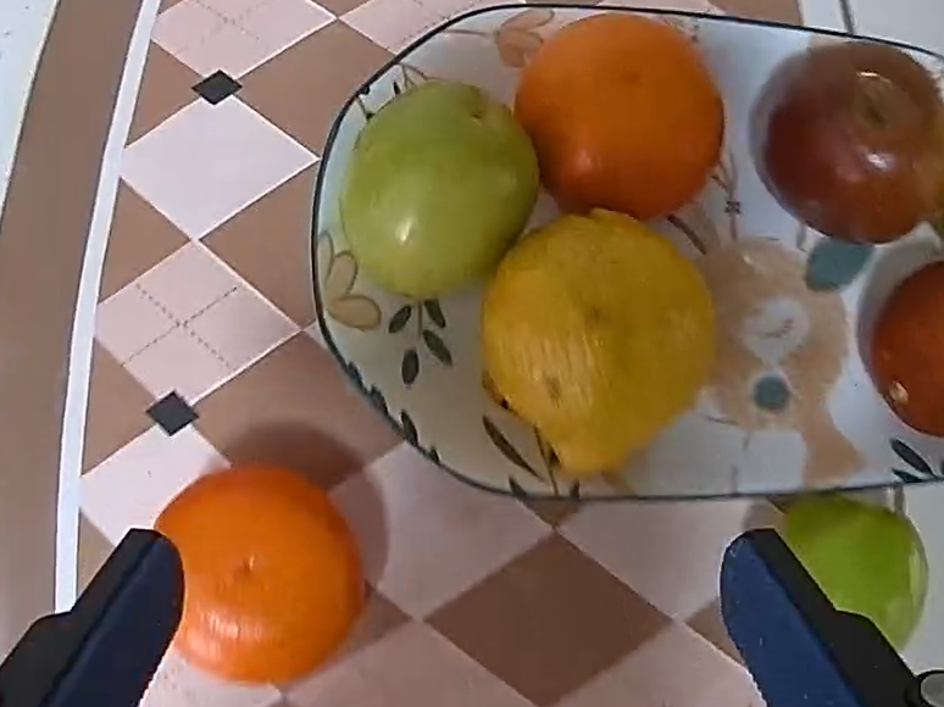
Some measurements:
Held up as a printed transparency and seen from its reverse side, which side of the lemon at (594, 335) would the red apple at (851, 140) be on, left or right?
left
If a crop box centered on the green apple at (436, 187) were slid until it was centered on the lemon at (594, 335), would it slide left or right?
right
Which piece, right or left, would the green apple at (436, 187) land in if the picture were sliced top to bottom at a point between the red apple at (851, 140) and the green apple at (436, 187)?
left
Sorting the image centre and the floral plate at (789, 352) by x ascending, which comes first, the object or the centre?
the centre
